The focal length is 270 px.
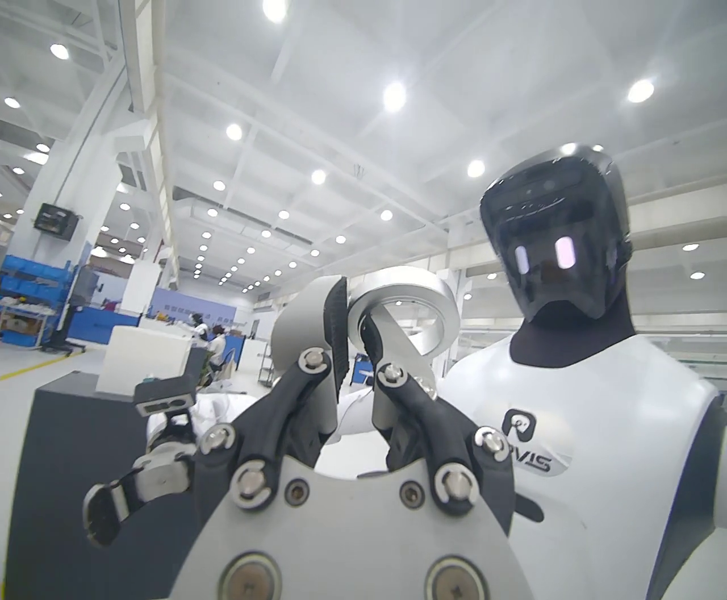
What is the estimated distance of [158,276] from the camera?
23.287 feet

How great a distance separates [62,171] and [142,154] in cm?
164.7

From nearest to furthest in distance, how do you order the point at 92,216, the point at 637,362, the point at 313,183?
the point at 637,362 < the point at 92,216 < the point at 313,183

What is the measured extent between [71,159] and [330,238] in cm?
550.4

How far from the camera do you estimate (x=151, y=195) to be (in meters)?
6.400

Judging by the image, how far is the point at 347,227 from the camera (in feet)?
24.109

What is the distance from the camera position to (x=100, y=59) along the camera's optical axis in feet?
13.061

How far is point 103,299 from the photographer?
6201 mm

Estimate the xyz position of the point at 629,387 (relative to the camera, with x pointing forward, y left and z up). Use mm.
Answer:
(252, -275, -83)

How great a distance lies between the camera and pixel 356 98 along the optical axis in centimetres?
440.6

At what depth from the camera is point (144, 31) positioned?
3461 mm

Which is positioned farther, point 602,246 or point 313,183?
point 313,183

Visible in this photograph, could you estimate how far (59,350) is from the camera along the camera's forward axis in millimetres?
4740

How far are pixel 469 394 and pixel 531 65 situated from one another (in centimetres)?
526.7

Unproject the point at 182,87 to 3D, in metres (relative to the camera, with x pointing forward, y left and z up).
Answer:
(4.500, 3.039, 3.811)

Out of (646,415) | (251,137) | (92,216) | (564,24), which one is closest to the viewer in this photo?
(646,415)

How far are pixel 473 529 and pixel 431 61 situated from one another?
5.243 meters

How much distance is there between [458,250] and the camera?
683.6cm

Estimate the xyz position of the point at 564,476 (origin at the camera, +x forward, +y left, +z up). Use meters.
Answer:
(0.229, -0.188, -0.155)

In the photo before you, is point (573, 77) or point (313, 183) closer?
point (573, 77)

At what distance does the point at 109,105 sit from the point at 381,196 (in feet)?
17.109

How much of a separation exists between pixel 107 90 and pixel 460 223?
7.354 meters

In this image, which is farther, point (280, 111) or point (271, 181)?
point (271, 181)
